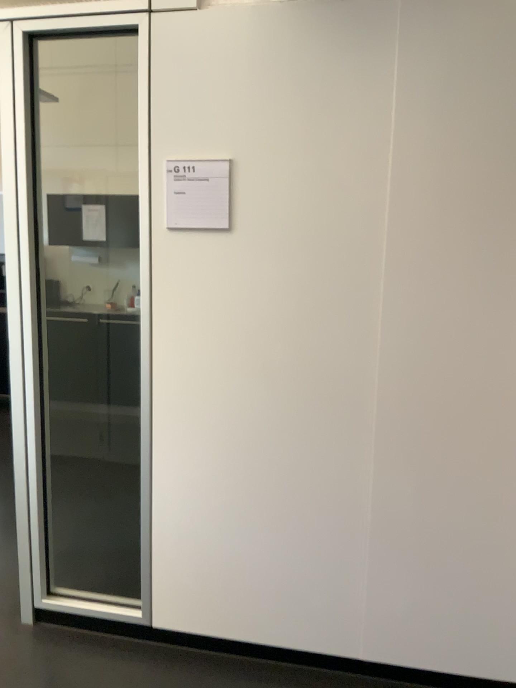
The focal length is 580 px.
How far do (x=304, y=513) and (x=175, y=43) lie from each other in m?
1.55

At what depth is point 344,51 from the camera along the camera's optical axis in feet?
5.53

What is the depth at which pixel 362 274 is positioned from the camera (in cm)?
177

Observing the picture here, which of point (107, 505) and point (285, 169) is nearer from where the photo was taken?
point (285, 169)

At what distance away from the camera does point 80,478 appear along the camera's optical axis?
3.57 meters

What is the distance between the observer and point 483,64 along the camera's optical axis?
162 centimetres

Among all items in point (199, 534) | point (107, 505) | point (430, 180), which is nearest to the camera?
point (430, 180)

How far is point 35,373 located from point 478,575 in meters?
1.64

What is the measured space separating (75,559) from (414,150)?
2.27 metres

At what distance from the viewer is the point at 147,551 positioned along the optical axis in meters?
2.05

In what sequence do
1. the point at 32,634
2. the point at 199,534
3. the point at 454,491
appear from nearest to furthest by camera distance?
1. the point at 454,491
2. the point at 199,534
3. the point at 32,634

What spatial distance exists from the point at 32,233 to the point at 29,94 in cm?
46

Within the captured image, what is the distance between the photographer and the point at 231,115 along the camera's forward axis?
1.78 m

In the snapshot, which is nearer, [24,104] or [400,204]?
[400,204]

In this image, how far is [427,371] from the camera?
1.78m

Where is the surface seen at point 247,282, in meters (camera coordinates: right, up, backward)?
(-0.04, 0.19, -1.85)

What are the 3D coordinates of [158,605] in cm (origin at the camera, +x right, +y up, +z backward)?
(-36, -94, -208)

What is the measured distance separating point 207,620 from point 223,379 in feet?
2.90

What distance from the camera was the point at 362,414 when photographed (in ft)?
6.02

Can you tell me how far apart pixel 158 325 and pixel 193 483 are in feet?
1.82

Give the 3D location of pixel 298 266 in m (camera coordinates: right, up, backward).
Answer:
(0.12, 0.24, -1.81)

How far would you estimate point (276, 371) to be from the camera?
1871mm

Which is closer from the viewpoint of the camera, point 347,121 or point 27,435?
point 347,121
